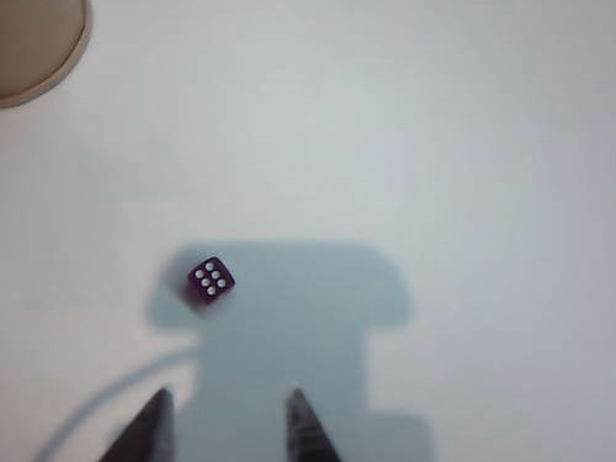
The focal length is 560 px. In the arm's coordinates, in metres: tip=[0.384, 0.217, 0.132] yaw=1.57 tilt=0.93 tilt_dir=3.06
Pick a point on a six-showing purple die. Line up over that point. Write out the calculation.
Six-showing purple die: pixel (211, 280)
Spot straight below the gripper: (225, 389)
Gap right in the picture ≈ -0.007 m
Gap up in the picture ≈ 0.033 m
Picture right, in the arm's axes = (cos(yaw), sin(yaw)) = (cos(1.57), sin(1.57)) = (0.001, 1.000)
Picture up, in the arm's axes = (-sin(yaw), cos(yaw)) = (-1.000, 0.001)
Move = gap right × picture right + gap up × picture up = -0.007 × (0.001, 1.000) + 0.033 × (-1.000, 0.001) = (-0.033, -0.007) m
Goal = tip + move = (0.384, 0.217) + (-0.033, -0.007) = (0.351, 0.210) m
Length of the move = √((-0.033)² + (-0.007)²) = 0.034 m
Lined up to begin with (within 0.02 m)? 0.034 ≥ 0.02, so no
